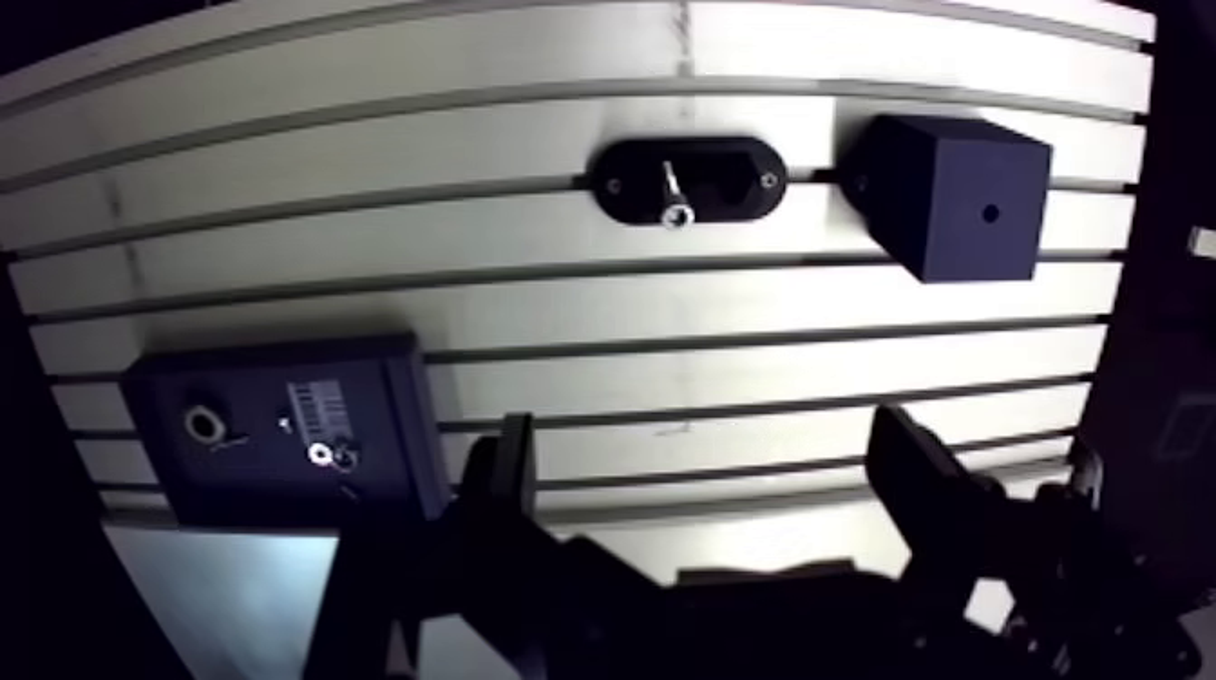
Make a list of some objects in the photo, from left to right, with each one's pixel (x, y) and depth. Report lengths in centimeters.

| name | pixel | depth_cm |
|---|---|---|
| dark blue box | [328, 433] | 42.5 |
| dark blue box | [950, 199] | 29.7 |

